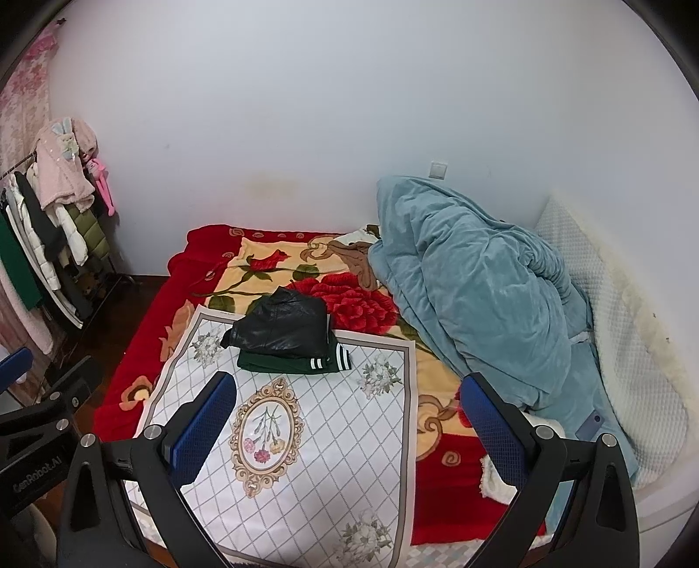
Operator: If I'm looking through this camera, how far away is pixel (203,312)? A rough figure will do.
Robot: 1.05 metres
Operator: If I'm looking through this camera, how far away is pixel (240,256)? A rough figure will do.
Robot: 1.35 metres
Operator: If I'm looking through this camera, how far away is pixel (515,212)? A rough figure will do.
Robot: 1.36 metres
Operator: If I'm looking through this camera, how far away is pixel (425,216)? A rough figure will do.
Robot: 1.03 metres
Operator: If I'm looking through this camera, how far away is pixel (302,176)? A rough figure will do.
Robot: 1.31 metres
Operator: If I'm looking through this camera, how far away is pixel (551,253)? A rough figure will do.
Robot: 0.89 metres
